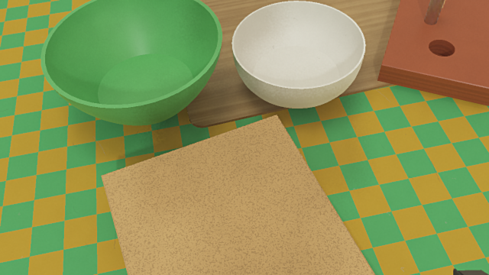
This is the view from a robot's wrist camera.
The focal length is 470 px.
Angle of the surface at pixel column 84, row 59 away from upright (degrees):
32 deg
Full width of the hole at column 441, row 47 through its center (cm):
1.8cm
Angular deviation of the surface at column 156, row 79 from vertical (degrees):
90 deg
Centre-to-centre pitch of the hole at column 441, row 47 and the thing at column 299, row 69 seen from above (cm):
10.6cm
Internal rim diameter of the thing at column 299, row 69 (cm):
8.8cm
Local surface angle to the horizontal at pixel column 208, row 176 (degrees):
0 deg
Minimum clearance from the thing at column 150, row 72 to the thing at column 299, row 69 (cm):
0.9cm
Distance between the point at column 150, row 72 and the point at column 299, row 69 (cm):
11.1cm
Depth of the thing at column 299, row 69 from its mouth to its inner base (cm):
3.2cm
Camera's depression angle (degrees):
52 deg
